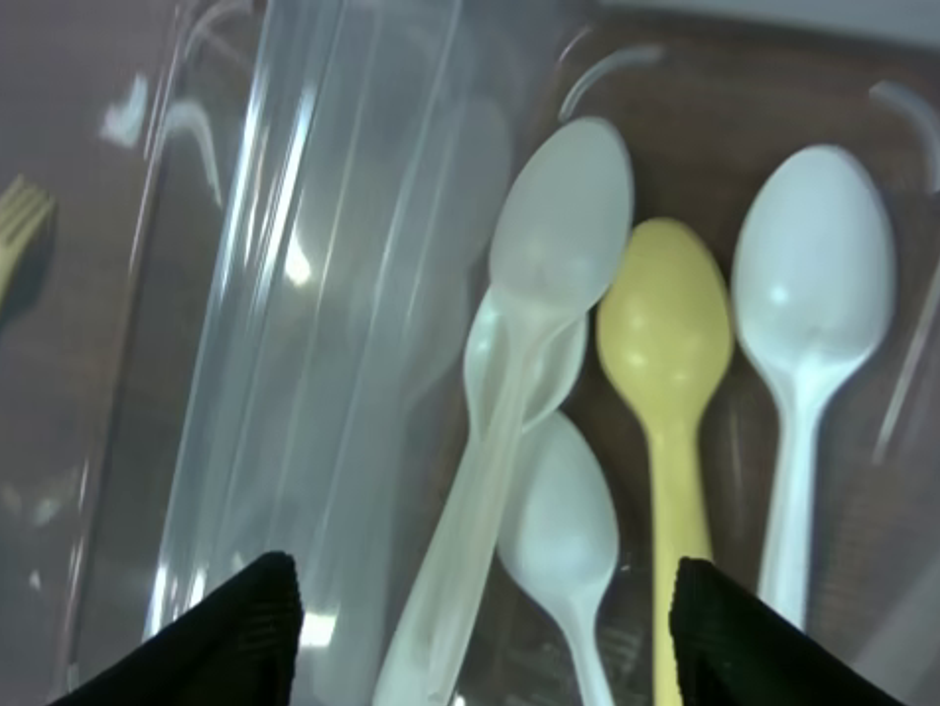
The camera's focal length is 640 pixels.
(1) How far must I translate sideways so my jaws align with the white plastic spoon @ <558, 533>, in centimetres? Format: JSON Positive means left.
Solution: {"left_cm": -2.1}
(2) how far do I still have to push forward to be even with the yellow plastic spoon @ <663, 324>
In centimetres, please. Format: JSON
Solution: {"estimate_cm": 8.8}
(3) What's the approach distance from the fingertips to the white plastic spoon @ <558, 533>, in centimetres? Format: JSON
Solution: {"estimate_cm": 7.6}
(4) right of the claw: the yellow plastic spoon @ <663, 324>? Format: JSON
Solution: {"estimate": true}
